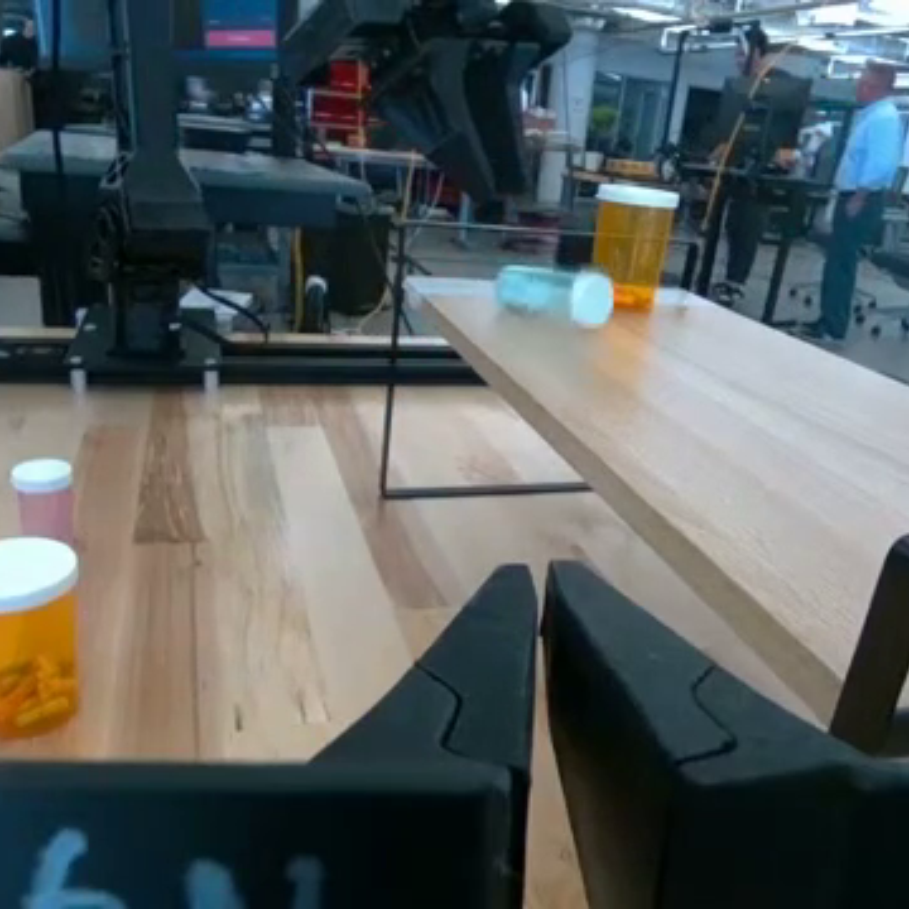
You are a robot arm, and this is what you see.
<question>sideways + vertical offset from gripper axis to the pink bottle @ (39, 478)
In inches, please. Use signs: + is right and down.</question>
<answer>(-8.4, 3.5)</answer>
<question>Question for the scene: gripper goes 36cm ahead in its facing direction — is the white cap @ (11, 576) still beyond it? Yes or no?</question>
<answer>No</answer>
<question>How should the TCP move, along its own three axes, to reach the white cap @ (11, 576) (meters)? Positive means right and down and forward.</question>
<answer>(-0.175, 0.090, 0.169)</answer>
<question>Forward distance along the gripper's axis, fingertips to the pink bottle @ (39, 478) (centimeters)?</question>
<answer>26.7</answer>
